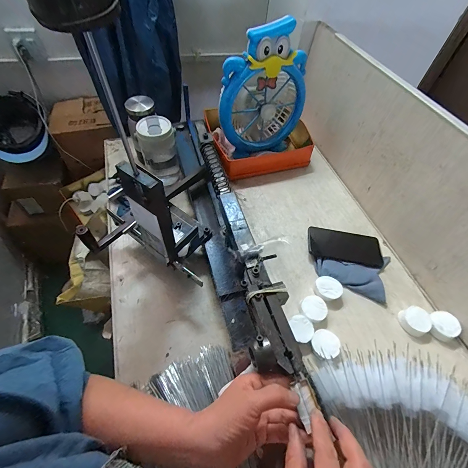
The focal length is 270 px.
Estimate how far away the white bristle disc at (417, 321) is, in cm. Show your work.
Opposite edges: (398, 321), (431, 321)
Actual size across the line of sight ≈ 6.2 cm
Size in pixels = 431 - 398 = 33 px
Distance from the camera = focal length · actual size / size in pixels = 270 · 6.2 / 33 = 50.7 cm
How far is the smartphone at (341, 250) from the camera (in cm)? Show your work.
Opposite edges: (307, 242), (381, 253)
Actual size across the line of sight ≈ 16.4 cm
Size in pixels = √((381 - 307)² + (253 - 242)²) = 75 px
Distance from the camera = focal length · actual size / size in pixels = 270 · 16.4 / 75 = 59.0 cm
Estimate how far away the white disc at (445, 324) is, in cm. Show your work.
Opposite edges: (430, 329), (461, 329)
Actual size across the line of sight ≈ 5.8 cm
Size in pixels = 461 - 430 = 31 px
Distance from the camera = focal length · actual size / size in pixels = 270 · 5.8 / 31 = 50.5 cm
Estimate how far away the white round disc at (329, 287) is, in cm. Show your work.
Opposite edges: (315, 288), (343, 288)
Actual size across the line of sight ≈ 5.6 cm
Size in pixels = 343 - 315 = 28 px
Distance from the camera = focal length · actual size / size in pixels = 270 · 5.6 / 28 = 54.0 cm
